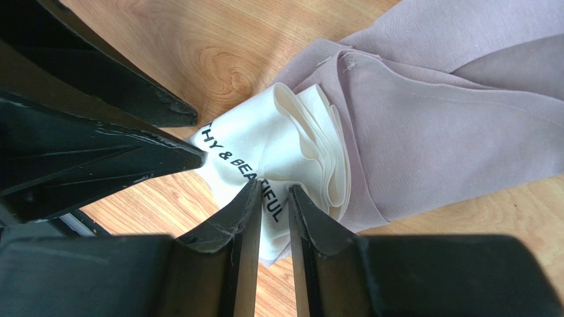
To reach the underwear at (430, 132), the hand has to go right.
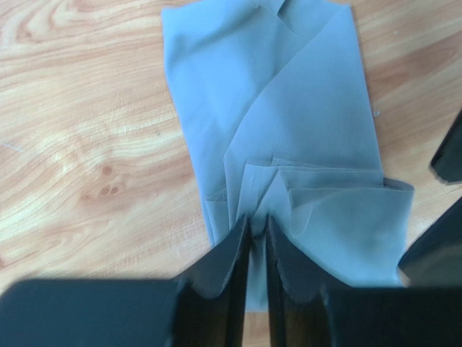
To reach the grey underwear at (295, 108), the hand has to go right.
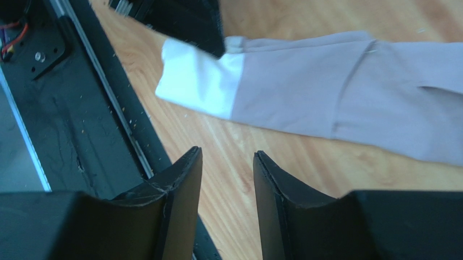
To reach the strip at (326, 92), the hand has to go right.
